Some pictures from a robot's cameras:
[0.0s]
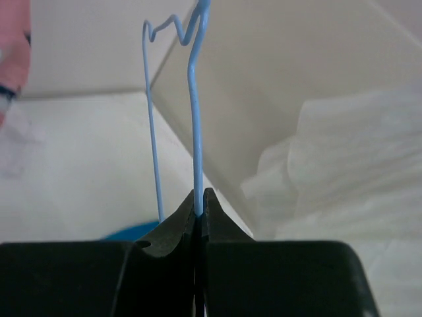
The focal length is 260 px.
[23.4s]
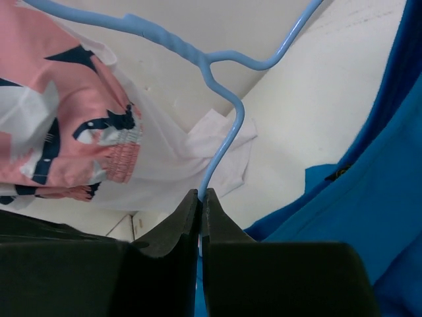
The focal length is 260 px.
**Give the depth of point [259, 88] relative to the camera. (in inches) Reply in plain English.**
21.2 inches, roughly.

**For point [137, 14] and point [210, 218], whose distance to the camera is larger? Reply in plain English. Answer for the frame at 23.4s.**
Point [137, 14] lies farther out.

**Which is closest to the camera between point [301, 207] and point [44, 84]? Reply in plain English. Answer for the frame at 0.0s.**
Point [301, 207] is closer to the camera.

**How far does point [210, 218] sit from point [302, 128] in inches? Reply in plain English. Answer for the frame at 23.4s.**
About 13.6 inches.

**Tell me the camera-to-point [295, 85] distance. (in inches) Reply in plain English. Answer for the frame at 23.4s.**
Somewhere near 18.3 inches.

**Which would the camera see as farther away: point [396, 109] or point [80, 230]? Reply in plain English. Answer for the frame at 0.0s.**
Probably point [80, 230].

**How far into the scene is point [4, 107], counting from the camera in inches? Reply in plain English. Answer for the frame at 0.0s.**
Depth: 12.1 inches.

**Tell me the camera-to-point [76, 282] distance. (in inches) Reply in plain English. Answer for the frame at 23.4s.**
It's 1.2 inches away.

